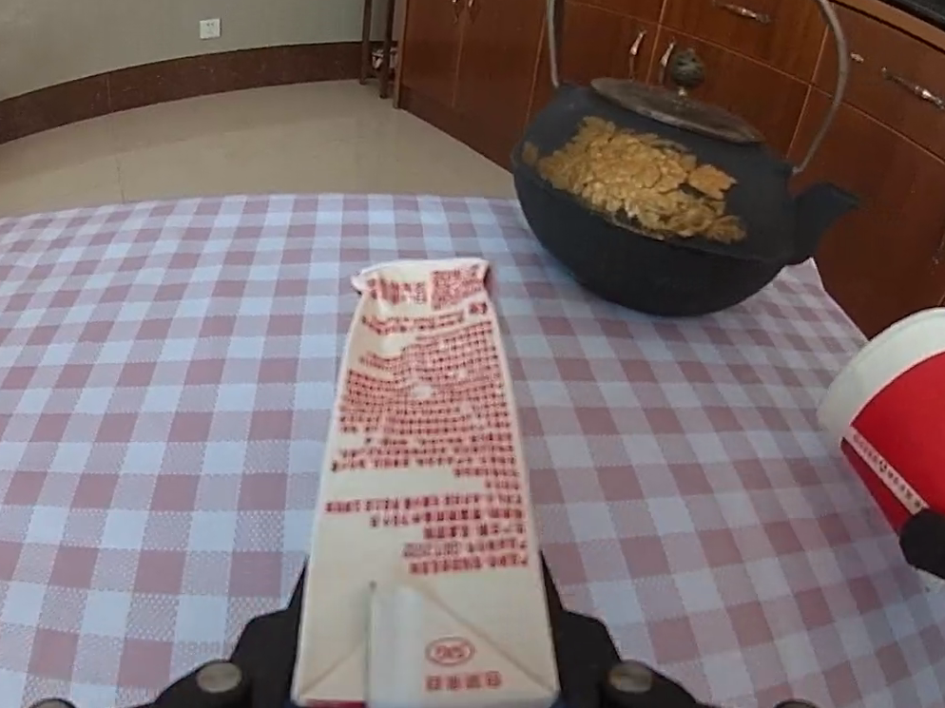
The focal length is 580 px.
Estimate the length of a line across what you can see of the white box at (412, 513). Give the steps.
Actual size ~ 3.8 cm
Edges: (316, 518), (530, 507)
Size in the image = sqrt((530 - 316)**2 + (518 - 507)**2) = 214 px
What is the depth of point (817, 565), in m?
0.172
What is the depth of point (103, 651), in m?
0.137
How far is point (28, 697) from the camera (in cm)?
12.2
